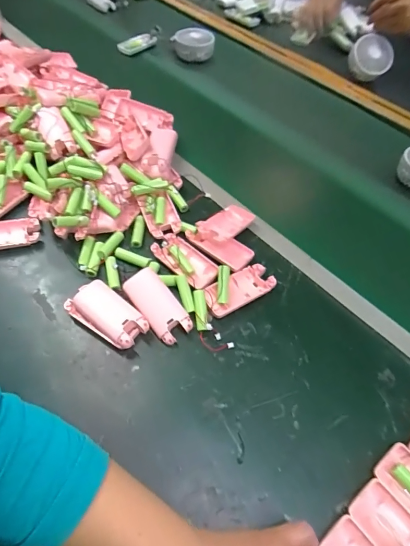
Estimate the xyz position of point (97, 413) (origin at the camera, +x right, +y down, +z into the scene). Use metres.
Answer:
(-0.114, 0.150, 0.393)

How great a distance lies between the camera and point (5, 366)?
41.9 centimetres

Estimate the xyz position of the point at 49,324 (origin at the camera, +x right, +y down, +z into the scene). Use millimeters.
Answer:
(-187, 63, 445)

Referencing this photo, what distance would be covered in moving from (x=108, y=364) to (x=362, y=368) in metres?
0.29

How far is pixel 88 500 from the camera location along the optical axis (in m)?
0.28

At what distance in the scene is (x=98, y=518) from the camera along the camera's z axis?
0.906ft

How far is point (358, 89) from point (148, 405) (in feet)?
2.52

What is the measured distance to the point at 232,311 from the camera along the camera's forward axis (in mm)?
457

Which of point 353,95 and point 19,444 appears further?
point 353,95

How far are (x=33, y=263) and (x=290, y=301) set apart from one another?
346 mm

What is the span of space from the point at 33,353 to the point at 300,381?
30.9cm

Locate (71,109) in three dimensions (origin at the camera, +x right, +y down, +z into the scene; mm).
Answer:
(-203, -250, 562)

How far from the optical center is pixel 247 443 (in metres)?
0.38

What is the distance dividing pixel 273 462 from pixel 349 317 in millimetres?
201

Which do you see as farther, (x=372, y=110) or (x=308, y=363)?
(x=372, y=110)

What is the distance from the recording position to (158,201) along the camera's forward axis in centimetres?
53.1

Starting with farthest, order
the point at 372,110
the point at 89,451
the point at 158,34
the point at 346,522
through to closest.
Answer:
the point at 158,34, the point at 372,110, the point at 346,522, the point at 89,451

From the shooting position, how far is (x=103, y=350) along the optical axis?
0.43 metres

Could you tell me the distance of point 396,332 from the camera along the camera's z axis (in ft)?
1.49

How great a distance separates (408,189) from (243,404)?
0.48 m

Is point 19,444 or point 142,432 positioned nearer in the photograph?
point 19,444

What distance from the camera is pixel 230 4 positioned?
1004 mm

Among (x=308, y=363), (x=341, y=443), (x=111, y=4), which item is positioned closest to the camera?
(x=341, y=443)
